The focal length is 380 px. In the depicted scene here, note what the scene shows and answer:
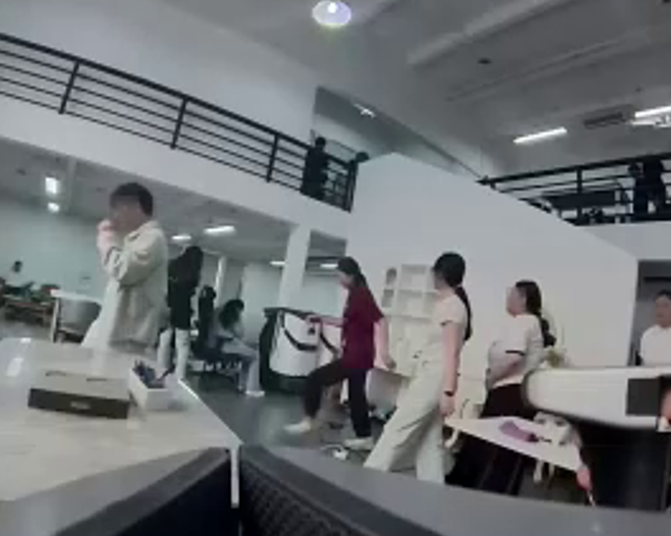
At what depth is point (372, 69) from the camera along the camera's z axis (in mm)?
6786

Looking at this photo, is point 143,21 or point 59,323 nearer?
point 59,323

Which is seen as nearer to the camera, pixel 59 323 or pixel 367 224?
pixel 59 323

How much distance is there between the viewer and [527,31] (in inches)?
232.78

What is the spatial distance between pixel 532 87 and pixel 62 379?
8841mm

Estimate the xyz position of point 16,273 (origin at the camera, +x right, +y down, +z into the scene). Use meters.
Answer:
(-6.305, 0.160, 5.945)

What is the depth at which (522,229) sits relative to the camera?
428.6 cm

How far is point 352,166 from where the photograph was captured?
6.492 m

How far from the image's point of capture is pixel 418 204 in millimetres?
5352

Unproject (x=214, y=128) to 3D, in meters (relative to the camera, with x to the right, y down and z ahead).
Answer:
(-1.677, -2.044, 5.124)

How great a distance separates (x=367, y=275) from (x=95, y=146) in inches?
161.60

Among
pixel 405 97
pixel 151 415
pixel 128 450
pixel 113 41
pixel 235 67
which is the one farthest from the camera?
pixel 405 97

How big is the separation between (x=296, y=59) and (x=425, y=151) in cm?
381.1

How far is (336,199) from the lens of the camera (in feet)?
21.696

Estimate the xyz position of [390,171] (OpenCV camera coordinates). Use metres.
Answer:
(0.851, -1.446, 5.826)

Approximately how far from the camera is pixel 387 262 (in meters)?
5.500

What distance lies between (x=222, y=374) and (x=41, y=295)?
4.551 metres

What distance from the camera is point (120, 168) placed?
4.103 m

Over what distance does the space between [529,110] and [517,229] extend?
203.53 inches

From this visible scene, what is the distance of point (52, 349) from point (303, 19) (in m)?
6.547

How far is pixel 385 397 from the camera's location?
4.695 m

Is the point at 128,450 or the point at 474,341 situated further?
the point at 474,341

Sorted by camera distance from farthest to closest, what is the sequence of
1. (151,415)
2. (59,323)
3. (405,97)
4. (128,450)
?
(405,97) → (59,323) → (151,415) → (128,450)
